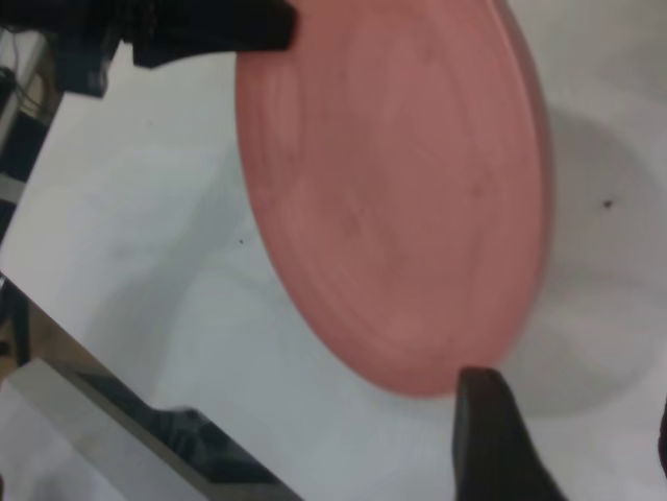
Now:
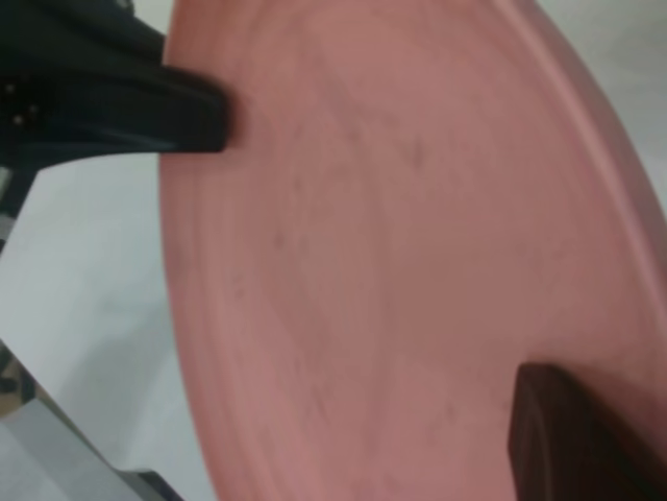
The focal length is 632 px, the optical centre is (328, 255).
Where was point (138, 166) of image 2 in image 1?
[167, 121]
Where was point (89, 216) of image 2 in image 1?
[117, 170]
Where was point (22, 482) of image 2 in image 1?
[30, 435]
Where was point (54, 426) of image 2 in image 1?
[59, 381]
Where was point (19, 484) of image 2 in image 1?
[27, 437]
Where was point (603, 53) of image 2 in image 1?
[637, 15]
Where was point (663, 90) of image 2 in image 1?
out of view
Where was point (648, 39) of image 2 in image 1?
out of view
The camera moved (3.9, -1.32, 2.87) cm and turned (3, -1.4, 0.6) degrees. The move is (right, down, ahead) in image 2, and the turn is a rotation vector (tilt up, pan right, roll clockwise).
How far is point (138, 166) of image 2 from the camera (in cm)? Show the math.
In image 1: (167, 121)
Lens distortion: small
With the camera's turn undone = (167, 121) rotated by (-3, 1.4, -0.6) degrees = (184, 157)
Disparity in x = 184 − 138 = 46 px
Pixels from centre = 184 − 328 = -144 px
Depth = (focal length × move right − pixels from centre × move ahead) / disparity = (632 × 3.9 − (-144) × 2.87) / 46 = (2464.8 − (-413.28)) / 46 = 2878.08 / 46 = 62.6 cm
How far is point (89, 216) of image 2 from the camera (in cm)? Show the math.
In image 1: (117, 170)
Lens distortion: small
With the camera's turn undone = (117, 170) rotated by (-3, 1.4, -0.6) degrees = (134, 206)
Disparity in x = 134 − 89 = 45 px
Pixels from centre = 134 − 328 = -194 px
Depth = (focal length × move right − pixels from centre × move ahead) / disparity = (632 × 3.9 − (-194) × 2.87) / 45 = (2464.8 − (-556.78)) / 45 = 3021.58 / 45 = 67.1 cm
